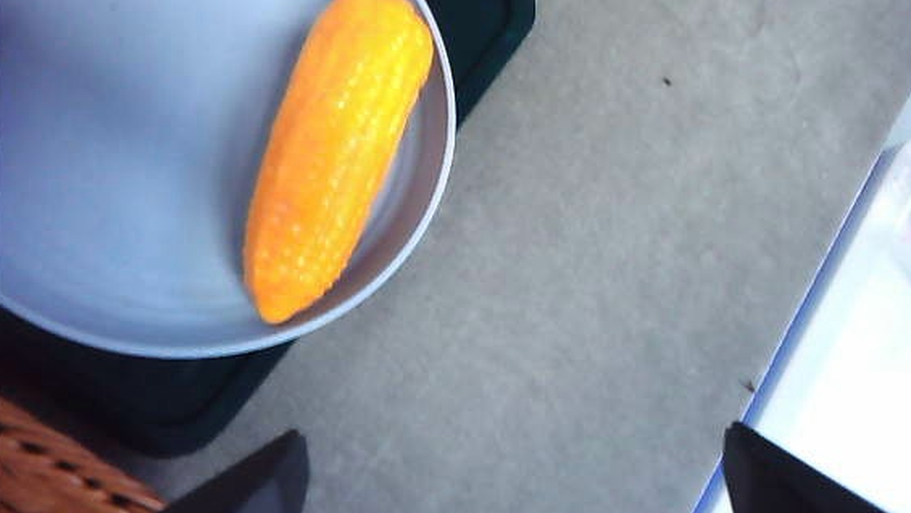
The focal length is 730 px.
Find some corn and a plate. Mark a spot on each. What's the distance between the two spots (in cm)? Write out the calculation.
Corn: pixel (365, 60), depth ~ 27.5 cm
Plate: pixel (157, 4), depth ~ 30.7 cm
Offset in the image plane ~ 9.9 cm
Depth offset = 30.7 - 27.5 = 3.2 cm
Distance = sqrt(offset in the image plane**2 + depth offset**2) = sqrt(9.9**2 + 3.2**2) = 10.4 cm
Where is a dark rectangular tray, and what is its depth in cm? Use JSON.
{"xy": [163, 407], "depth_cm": 28.5}
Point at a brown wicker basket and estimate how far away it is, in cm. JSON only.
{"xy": [60, 504], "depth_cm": 22.9}
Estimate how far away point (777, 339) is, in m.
0.384
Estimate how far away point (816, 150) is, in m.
0.408
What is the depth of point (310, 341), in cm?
31.0
